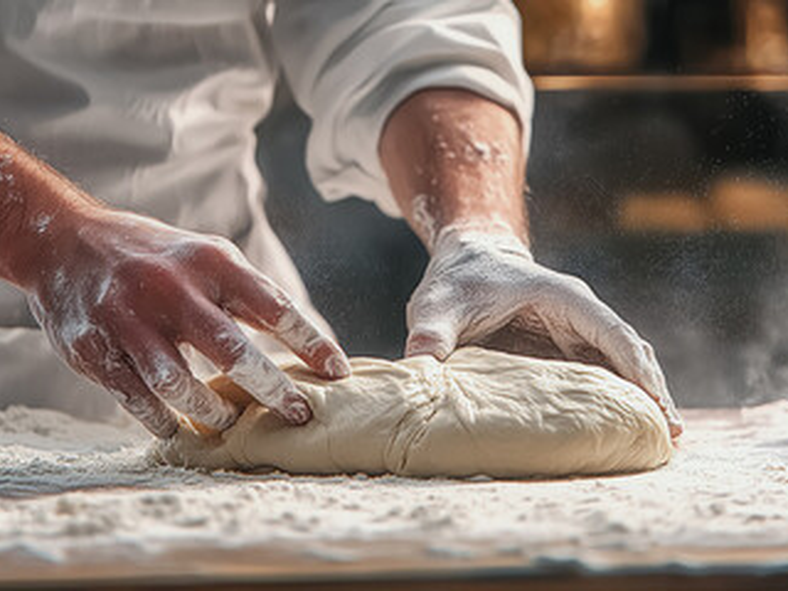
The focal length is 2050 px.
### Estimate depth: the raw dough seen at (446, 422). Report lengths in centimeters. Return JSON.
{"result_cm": 103.6}

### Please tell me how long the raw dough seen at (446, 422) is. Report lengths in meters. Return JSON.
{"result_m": 0.254}

